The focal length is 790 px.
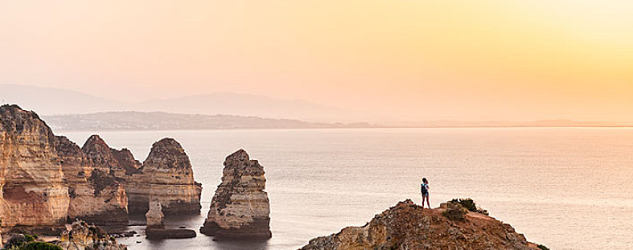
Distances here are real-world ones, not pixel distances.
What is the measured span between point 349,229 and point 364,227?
0.58 meters

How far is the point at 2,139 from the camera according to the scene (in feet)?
223

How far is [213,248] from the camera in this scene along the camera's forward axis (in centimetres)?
7224

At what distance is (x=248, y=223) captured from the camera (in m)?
76.1

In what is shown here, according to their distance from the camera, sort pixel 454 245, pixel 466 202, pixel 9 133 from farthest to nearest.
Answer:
pixel 9 133 → pixel 466 202 → pixel 454 245

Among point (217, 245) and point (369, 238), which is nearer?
point (369, 238)

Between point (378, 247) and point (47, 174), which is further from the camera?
point (47, 174)

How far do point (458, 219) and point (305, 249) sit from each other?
19.6 ft

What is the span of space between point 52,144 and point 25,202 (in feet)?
25.8

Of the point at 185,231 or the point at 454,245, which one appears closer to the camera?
the point at 454,245

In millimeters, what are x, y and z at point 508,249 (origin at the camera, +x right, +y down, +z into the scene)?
(6567, 4260, 27012)

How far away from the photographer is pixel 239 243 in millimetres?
74014

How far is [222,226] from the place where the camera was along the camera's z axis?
253ft

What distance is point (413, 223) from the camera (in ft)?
90.9

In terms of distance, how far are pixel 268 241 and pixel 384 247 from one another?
4885cm

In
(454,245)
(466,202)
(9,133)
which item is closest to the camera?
(454,245)

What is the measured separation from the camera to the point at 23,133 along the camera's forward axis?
70.6 metres

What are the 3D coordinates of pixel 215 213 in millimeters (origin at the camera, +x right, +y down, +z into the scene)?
(-10000, 8799, 78279)

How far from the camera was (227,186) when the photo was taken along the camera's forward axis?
77459mm

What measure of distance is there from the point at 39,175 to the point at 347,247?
1950 inches

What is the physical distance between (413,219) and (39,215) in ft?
165

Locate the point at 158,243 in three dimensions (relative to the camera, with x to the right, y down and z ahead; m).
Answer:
(-15.18, 11.33, 75.37)

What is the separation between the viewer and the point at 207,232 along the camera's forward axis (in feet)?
257
